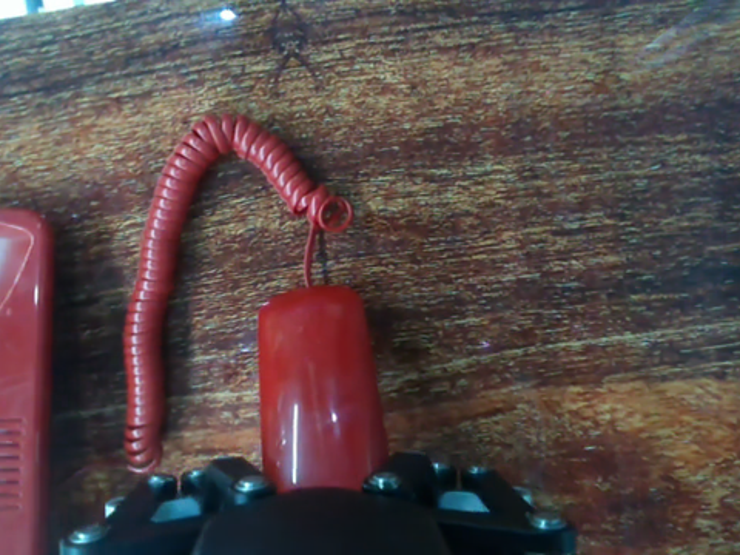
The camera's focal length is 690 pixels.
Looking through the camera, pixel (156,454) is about thirty centimetres away.
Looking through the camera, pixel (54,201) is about thirty centimetres away.
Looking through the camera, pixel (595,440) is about thirty-one centimetres away.
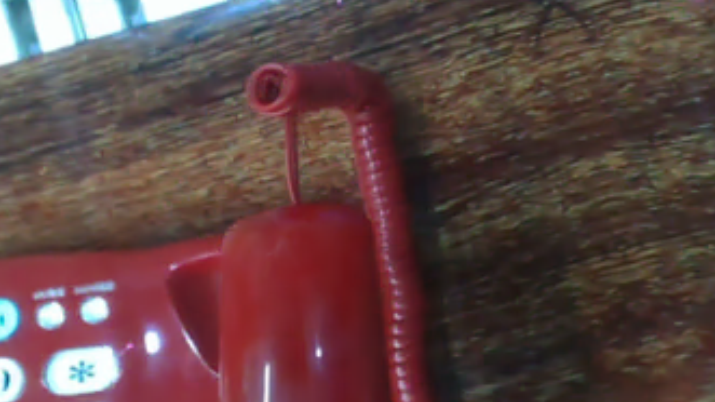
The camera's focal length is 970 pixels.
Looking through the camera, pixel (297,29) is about thirty-five centimetres away.
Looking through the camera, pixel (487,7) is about thirty-four centimetres away.
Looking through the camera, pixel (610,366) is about thirty-five centimetres away.
